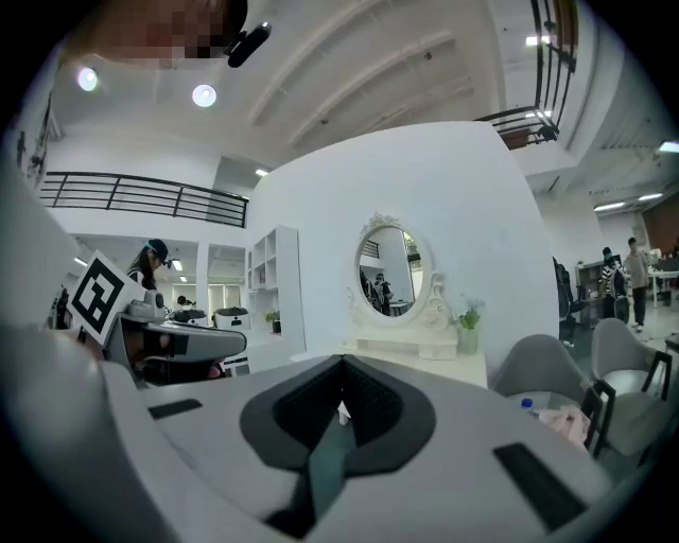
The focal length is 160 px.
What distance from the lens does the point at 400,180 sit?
0.824 metres

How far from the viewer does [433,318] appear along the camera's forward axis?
71.7 centimetres

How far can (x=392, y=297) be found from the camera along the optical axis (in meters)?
0.876

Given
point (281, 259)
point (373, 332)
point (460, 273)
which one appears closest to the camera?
point (460, 273)

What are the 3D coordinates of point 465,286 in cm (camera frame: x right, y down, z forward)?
(57.5, 6.4, 64.0)

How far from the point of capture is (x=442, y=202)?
2.280 ft

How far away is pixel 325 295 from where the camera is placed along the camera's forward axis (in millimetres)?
1164

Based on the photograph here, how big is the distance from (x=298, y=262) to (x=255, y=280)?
0.725m

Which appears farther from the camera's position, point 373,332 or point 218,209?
point 218,209

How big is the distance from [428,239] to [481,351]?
615mm

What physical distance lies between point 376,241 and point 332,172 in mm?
703

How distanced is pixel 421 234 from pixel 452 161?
44.5 centimetres

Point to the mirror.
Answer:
(389, 275)

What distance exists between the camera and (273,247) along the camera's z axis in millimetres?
1507

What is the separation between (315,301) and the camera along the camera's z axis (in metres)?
1.229

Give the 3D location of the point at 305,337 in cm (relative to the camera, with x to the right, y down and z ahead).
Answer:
(-31.9, 56.1, 131.6)

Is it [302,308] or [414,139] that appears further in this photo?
[302,308]

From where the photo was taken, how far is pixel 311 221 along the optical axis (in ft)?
4.184
